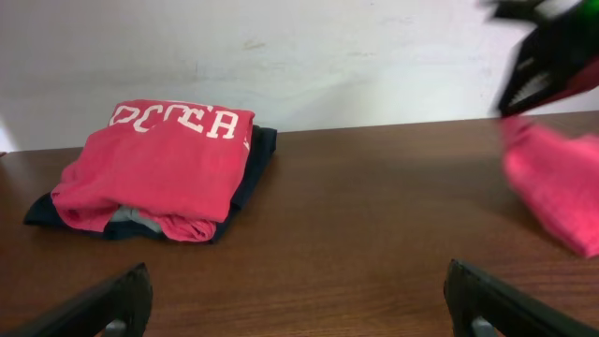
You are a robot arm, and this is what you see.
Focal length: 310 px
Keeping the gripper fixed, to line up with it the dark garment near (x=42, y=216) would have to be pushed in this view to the right.
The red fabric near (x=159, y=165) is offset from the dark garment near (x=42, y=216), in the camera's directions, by 6.8 inches right, 2.6 inches up and 1.7 inches back.
